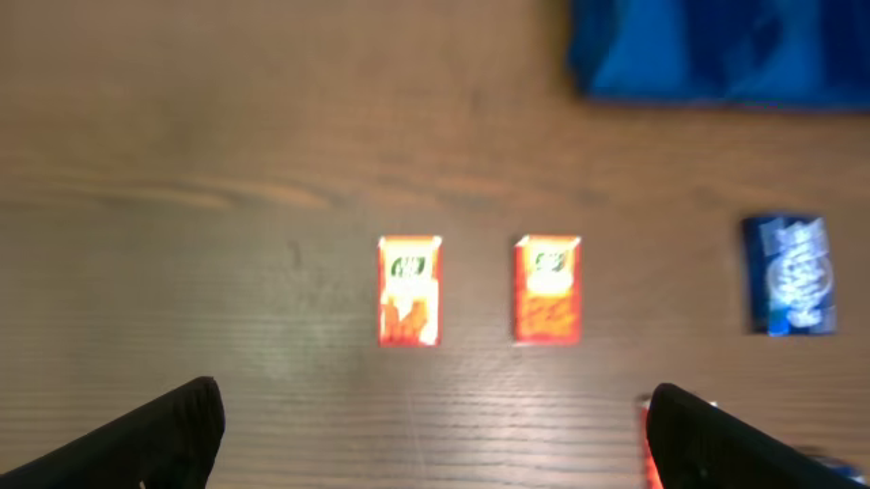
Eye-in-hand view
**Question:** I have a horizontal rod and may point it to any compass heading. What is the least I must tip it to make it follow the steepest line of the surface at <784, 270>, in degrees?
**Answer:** ~11°

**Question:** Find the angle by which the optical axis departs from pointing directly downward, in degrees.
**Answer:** ~11°

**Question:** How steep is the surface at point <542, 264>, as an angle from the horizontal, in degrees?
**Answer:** ~1°

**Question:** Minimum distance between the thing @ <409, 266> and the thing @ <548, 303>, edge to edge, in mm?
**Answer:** ~45 mm

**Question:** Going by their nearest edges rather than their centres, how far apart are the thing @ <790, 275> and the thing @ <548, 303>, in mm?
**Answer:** ~114 mm

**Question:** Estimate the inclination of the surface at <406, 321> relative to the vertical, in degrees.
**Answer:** ~77°

